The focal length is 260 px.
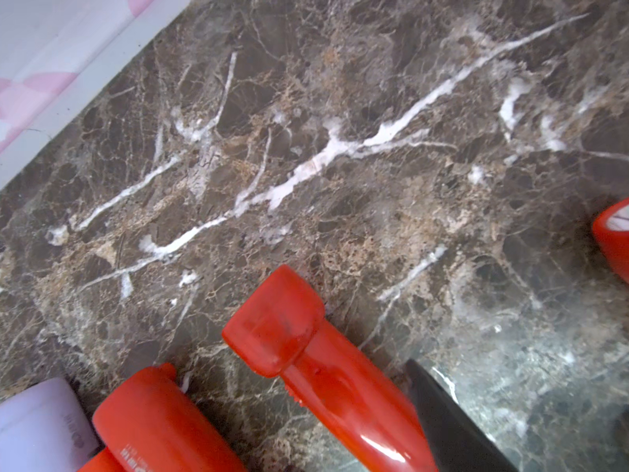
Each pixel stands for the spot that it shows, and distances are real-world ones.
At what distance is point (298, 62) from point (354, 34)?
35mm

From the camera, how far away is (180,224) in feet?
0.488

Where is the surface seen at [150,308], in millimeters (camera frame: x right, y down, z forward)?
(-90, 37, 150)

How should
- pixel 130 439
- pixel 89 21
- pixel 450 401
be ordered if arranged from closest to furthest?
pixel 450 401, pixel 130 439, pixel 89 21

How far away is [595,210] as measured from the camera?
0.491 ft

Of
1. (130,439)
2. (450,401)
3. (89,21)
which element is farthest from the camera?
(89,21)

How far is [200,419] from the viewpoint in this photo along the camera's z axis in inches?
5.32

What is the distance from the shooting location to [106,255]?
14.9 centimetres

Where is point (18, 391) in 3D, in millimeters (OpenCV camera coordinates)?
(-161, 79, 150)

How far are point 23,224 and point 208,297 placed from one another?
104 millimetres

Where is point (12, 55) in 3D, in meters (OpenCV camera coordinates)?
(-0.159, -0.089, 0.145)

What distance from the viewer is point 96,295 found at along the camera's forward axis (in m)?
0.149

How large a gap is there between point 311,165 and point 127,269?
11.4 cm

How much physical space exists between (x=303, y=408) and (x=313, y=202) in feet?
0.360

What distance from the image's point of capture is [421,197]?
14.9 centimetres

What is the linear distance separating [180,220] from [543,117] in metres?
0.214

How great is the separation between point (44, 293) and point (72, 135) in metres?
0.081

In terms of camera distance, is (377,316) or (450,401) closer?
(450,401)

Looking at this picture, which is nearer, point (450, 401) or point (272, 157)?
point (450, 401)

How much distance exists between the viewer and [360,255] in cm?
15.0

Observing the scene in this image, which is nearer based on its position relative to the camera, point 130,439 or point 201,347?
point 130,439

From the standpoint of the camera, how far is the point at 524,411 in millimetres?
151

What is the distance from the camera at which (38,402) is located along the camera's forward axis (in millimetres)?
136
